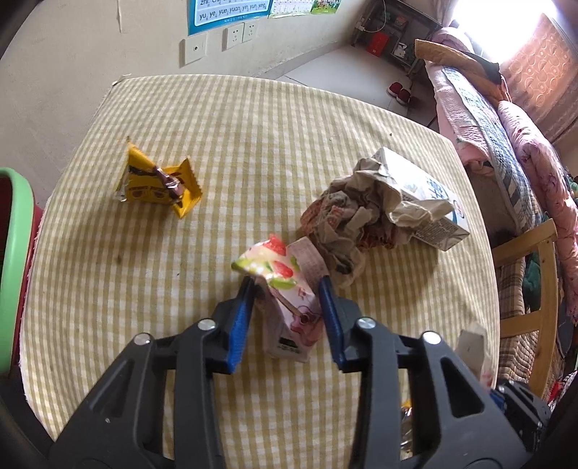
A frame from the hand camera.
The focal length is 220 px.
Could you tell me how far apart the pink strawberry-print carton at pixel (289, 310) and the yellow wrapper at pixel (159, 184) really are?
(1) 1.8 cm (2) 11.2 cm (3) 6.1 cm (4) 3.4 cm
2

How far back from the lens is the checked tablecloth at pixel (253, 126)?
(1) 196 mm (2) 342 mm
1

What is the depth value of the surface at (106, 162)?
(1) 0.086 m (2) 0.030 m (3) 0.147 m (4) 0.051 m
3

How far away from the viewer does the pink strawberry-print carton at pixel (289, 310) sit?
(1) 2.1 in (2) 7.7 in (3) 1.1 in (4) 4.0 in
4

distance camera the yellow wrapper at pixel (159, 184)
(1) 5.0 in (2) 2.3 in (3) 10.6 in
1

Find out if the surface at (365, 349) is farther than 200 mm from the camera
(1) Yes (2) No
2

